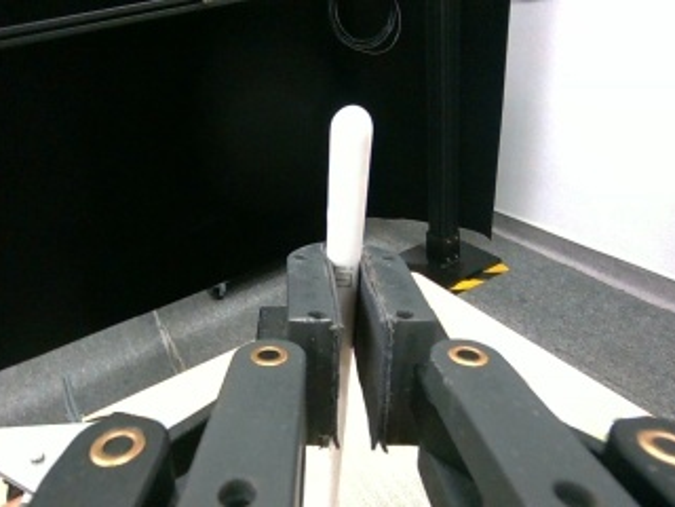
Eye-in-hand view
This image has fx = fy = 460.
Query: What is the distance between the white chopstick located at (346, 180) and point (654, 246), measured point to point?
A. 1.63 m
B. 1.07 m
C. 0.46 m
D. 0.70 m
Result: A
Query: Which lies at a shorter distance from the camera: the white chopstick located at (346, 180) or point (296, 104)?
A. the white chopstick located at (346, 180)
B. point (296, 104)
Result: A
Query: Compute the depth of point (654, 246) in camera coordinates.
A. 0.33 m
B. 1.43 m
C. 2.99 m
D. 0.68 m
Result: B
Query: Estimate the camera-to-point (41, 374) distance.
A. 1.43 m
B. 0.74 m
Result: A
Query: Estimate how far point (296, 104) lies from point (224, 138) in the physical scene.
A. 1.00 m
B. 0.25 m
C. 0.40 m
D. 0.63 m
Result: B
